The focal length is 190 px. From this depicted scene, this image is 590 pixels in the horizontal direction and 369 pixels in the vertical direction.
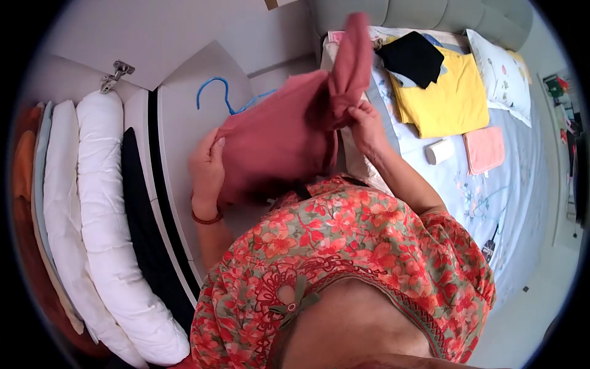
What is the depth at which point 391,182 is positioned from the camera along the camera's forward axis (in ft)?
1.119

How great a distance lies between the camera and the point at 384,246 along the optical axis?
18.5 centimetres

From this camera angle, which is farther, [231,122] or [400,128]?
[400,128]

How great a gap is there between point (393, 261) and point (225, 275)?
196 mm

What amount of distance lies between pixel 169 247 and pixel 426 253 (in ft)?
1.505

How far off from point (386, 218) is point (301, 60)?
1.083 m

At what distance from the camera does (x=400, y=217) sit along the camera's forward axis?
0.661ft

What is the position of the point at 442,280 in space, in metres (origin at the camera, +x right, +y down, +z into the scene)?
(0.148, 0.104, 0.135)

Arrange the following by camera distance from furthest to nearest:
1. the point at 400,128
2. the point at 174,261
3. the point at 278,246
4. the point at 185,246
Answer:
the point at 400,128
the point at 185,246
the point at 174,261
the point at 278,246

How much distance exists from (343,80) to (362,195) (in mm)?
252

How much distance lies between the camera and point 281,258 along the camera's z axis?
0.218 metres

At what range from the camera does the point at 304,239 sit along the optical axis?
23.2 centimetres

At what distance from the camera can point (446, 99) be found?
0.533 metres

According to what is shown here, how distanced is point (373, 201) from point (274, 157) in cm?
34.0

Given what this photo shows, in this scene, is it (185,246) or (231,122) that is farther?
(185,246)

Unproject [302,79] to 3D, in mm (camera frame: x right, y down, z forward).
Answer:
(4, -199, 338)

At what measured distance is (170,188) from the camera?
35.9cm

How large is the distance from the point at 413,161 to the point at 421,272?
0.573m

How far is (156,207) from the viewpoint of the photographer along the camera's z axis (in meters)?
0.318

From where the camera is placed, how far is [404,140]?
600mm

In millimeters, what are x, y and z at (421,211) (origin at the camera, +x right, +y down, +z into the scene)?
(240, 61, 317)

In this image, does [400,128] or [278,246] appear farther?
[400,128]

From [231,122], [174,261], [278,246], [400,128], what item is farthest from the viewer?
[400,128]
